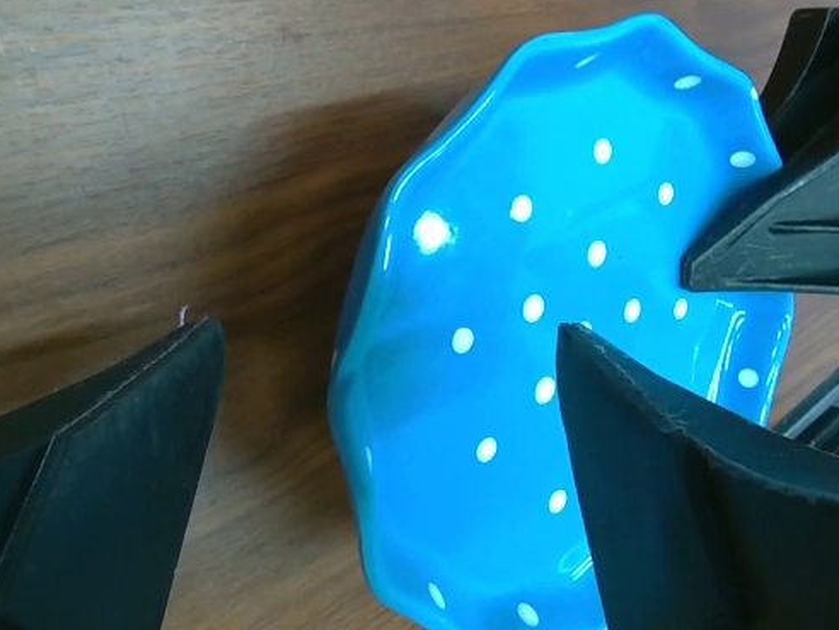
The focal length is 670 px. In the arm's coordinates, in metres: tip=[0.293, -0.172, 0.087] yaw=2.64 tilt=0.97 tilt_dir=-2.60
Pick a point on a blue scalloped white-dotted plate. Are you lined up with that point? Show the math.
Blue scalloped white-dotted plate: pixel (556, 202)
Spot straight below the gripper: (379, 332)
Error right in the image: about 0.066 m
Error up in the image: about 0.029 m
Image right, in the arm's axes = (cos(yaw), sin(yaw)) = (cos(2.64), sin(2.64)) = (-0.877, 0.481)
Image up, in the arm's axes = (-sin(yaw), cos(yaw)) = (-0.481, -0.877)
Move = error right * image right + error up * image up = 0.066 * (-0.877, 0.481) + 0.029 * (-0.481, -0.877) = (-0.072, 0.006) m
Goal = tip + move = (0.293, -0.172) + (-0.072, 0.006) = (0.221, -0.166) m
Distance to move = sqrt((-0.072)^2 + 0.006^2) = 0.072 m
Lined up (within 0.02 m)? 0.072 >= 0.02, so no
